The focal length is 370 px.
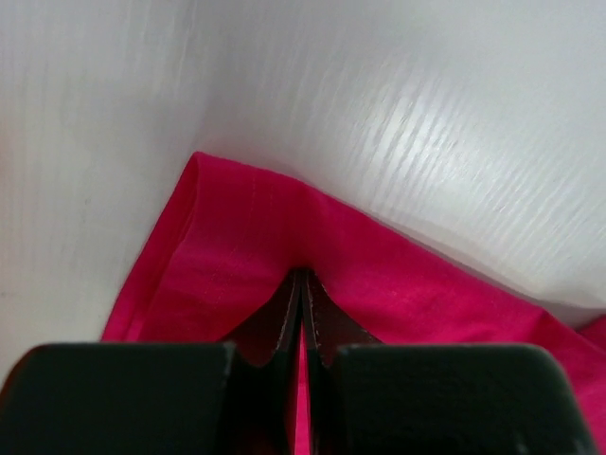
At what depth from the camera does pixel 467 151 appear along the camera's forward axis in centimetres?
12.6

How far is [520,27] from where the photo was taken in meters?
0.11

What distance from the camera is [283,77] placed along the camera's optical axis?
115 millimetres

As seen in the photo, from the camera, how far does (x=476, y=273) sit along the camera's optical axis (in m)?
0.15

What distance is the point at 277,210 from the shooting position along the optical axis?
13.3 cm

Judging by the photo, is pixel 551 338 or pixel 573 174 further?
pixel 551 338

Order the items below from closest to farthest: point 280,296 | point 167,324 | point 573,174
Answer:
1. point 280,296
2. point 573,174
3. point 167,324

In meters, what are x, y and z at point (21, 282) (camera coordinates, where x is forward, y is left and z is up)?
(0.152, 0.114, -0.020)

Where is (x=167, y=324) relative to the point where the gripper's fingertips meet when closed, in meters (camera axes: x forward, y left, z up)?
(0.008, 0.054, -0.021)

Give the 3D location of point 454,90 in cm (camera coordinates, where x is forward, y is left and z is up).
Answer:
(11.6, -5.0, 4.6)

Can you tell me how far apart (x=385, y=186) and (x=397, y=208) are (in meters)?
0.01

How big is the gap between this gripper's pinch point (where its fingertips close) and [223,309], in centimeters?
3.3

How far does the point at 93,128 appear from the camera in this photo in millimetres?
123

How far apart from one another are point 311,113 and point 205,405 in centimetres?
10.6

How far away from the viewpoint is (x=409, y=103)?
4.67 inches

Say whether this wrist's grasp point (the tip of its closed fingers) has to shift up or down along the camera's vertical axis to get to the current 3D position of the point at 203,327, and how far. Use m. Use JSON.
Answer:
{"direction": "down", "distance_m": 0.023}

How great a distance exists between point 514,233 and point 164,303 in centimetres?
14.3

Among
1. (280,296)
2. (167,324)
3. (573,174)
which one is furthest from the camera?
(167,324)

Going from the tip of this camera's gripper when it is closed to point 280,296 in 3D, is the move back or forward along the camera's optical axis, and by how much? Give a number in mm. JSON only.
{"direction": "back", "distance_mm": 40}

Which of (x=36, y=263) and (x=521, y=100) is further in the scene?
(x=36, y=263)

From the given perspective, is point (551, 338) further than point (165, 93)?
Yes

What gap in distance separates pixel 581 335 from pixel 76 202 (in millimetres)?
227

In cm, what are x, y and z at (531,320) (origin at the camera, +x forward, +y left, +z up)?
(16.1, -10.5, -3.9)

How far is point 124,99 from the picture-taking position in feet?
0.39

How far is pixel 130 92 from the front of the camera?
117 millimetres

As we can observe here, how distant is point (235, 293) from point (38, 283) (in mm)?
82
